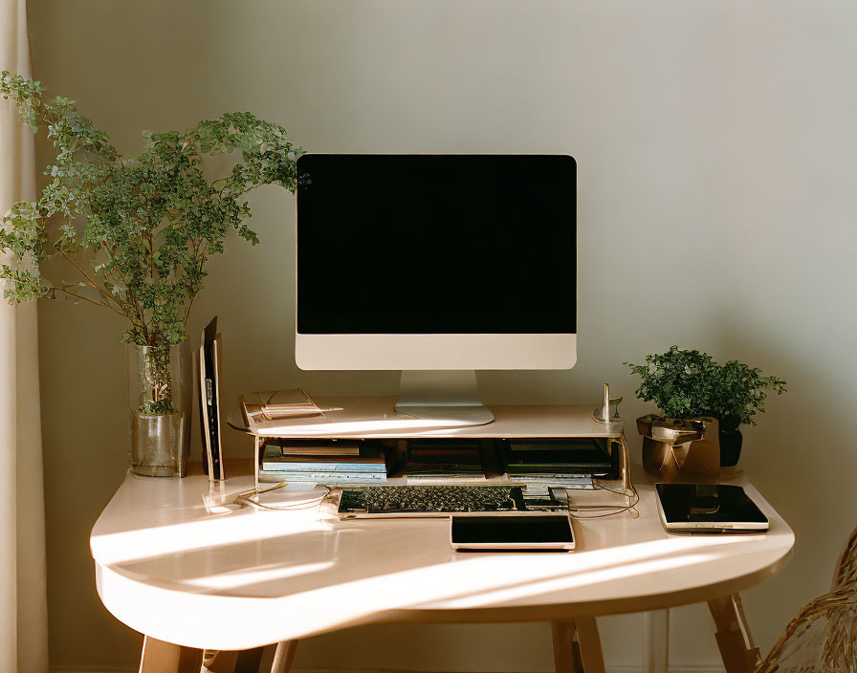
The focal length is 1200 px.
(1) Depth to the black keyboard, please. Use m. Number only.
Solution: 2.12
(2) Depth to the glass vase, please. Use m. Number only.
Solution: 2.29
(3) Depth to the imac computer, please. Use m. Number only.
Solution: 2.28
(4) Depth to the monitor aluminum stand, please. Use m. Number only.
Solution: 2.36
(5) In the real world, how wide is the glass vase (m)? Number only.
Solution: 0.12
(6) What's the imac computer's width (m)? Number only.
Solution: 0.53
